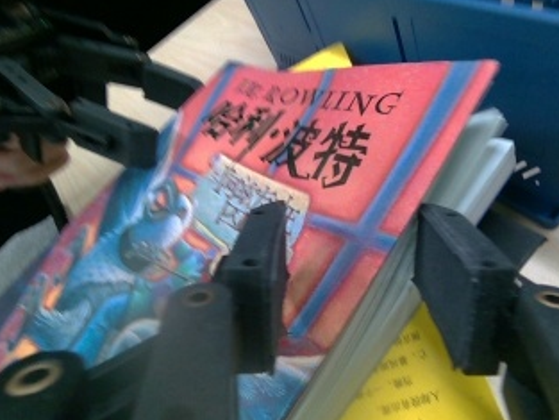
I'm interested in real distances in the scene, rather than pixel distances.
Checking: how far is the spot at (x=195, y=42) from the spot at (x=318, y=81)? Use a full sentence.
Measured point to point, the spot at (x=195, y=42) and the spot at (x=318, y=81) are 34.6 cm apart.
4 cm: is the spot at (x=302, y=319) farther than that from the camera? Reply YES or NO.
YES
Range to the spot at (x=318, y=81)? Use a full sentence.
From the lens, the spot at (x=318, y=81) is about 16.8 cm away.
How far does the spot at (x=63, y=199) lie from the point of view of this shot? Tell me briefly.
The spot at (x=63, y=199) is at a depth of 37.9 cm.
Looking at this photo, is the spot at (x=263, y=83) farther from the camera than the spot at (x=195, y=42)? Reply YES or NO.
NO
